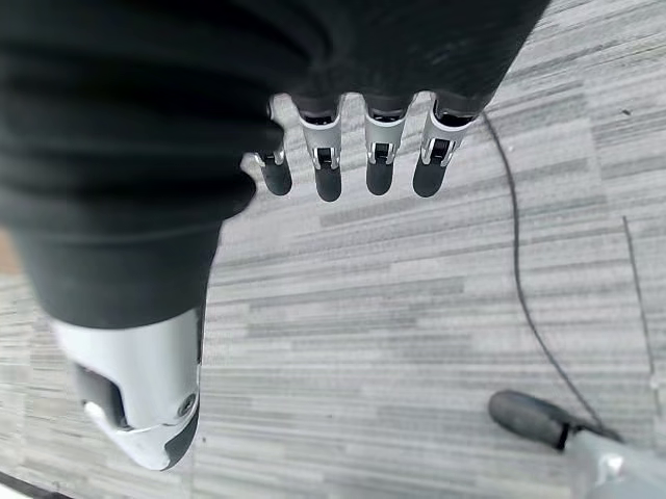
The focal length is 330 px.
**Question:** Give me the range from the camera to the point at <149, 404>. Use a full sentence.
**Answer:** The estimated depth of the point at <149, 404> from the camera is 4.8 in.

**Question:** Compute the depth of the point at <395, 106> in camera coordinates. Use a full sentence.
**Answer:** By my estimate, the point at <395, 106> is 3.8 in from the camera.

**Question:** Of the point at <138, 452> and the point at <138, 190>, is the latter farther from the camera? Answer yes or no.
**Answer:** no

